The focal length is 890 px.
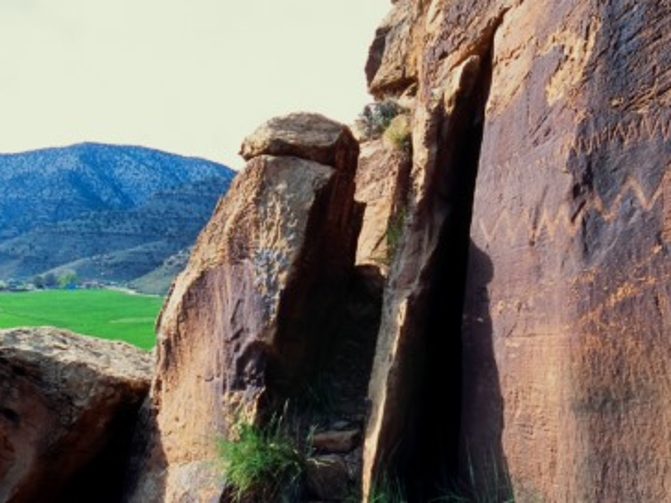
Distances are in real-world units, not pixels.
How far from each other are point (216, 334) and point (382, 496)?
1.60 metres

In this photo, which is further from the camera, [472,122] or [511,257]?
[472,122]

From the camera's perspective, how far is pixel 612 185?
4.06 meters

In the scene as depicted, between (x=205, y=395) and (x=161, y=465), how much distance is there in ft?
1.79

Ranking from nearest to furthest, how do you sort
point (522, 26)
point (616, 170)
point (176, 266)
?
point (616, 170) < point (522, 26) < point (176, 266)

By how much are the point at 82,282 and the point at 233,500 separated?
60.6 m

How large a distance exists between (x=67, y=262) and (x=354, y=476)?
247 feet

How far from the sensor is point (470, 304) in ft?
16.7

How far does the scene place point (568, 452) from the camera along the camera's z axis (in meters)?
4.10

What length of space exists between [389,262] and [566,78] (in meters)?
2.04

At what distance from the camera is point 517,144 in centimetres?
484

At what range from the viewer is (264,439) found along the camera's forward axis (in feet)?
16.8

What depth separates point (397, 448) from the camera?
4.98 metres

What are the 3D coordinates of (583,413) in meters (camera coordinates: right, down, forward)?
(1.13, 0.74, 4.05)

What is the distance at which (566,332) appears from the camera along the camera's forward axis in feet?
13.9

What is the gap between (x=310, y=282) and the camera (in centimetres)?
571

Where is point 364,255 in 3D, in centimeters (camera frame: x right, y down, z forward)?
(21, 3, 658)

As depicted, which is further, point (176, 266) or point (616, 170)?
point (176, 266)

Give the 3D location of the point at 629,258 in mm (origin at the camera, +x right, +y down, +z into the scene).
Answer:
(1290, 32, 3896)

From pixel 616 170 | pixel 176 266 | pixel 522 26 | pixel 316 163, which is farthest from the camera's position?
pixel 176 266

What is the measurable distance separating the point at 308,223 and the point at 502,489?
2.05 meters

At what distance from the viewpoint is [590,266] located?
4.10 metres

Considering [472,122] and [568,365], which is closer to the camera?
[568,365]
